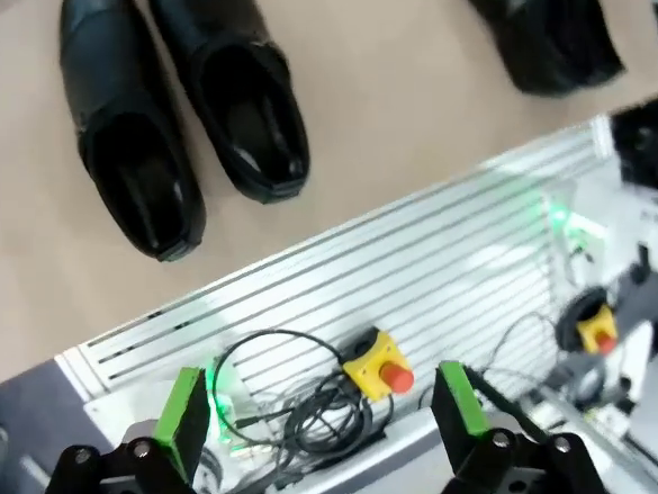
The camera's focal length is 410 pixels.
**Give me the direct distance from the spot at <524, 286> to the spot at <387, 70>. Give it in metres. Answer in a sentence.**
The spot at <387, 70> lies at a distance from the spot at <524, 286> of about 0.498 m.

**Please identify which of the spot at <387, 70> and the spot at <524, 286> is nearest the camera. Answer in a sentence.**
Measured from the camera, the closer of the spot at <387, 70> and the spot at <524, 286> is the spot at <387, 70>.

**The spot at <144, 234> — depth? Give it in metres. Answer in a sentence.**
The range from the camera to the spot at <144, 234> is 0.270 m.

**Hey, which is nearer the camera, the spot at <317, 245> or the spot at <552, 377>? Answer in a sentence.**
The spot at <317, 245> and the spot at <552, 377> differ in depth, and the closer of them is the spot at <317, 245>.

